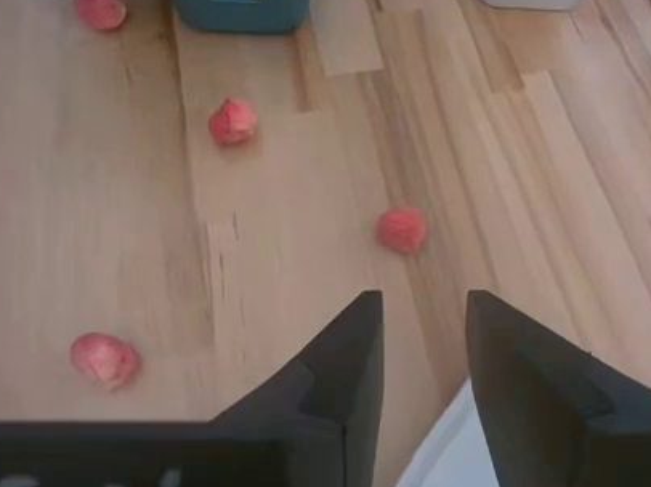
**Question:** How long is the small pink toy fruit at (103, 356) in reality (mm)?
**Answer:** 33 millimetres.

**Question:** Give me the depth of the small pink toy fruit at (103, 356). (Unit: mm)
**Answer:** 246 millimetres.

